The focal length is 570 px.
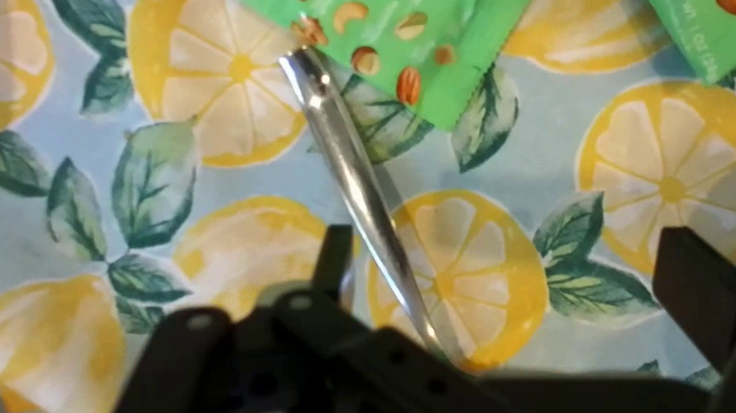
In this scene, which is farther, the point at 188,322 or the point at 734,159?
the point at 734,159

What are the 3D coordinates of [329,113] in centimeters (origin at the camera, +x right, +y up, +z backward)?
(-1.5, 3.6, -22.0)

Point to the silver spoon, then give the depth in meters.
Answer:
[363, 195], 0.222 meters

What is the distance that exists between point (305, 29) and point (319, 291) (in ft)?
0.392

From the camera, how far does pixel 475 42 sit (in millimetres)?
203

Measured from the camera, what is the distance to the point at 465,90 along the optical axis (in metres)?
0.210

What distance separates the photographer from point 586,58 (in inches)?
8.00

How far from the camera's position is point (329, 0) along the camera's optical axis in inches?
7.94

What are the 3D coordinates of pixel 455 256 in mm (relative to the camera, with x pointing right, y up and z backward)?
(36, -20, -230)

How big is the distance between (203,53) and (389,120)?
7.6 centimetres

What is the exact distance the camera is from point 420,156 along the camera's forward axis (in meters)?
0.222

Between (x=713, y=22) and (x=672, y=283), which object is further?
(x=713, y=22)

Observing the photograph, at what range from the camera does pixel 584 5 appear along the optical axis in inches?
7.81

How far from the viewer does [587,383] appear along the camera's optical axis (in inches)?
3.70

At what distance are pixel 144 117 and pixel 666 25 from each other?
0.198 m

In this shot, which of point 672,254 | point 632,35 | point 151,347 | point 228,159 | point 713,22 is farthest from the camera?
point 228,159

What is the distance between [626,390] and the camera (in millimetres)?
92

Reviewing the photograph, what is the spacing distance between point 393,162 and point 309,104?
40mm
